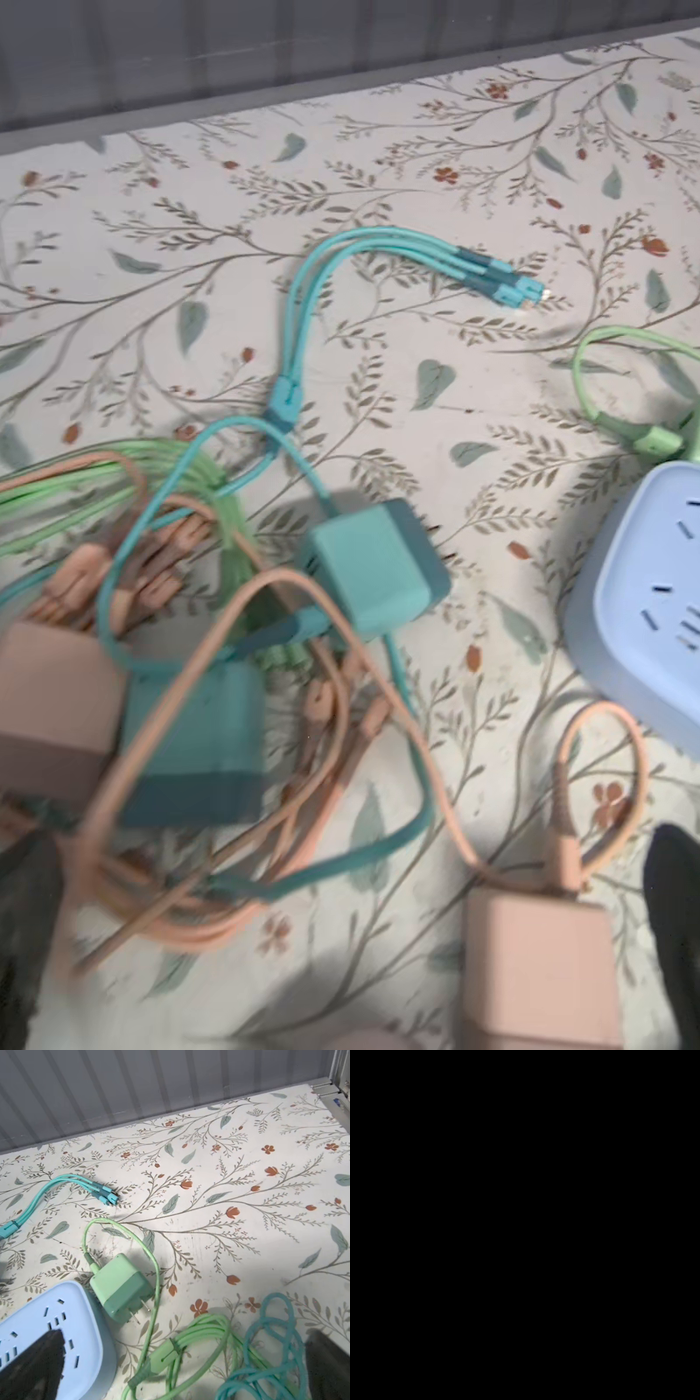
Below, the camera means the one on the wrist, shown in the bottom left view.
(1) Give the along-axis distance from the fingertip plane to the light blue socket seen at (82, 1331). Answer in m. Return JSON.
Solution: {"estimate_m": 0.070}
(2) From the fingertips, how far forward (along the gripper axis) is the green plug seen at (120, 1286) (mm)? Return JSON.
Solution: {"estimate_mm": 102}
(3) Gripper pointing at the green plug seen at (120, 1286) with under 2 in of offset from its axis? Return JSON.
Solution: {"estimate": false}
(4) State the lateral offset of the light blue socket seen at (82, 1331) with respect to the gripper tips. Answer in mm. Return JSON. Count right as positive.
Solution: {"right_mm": -79}
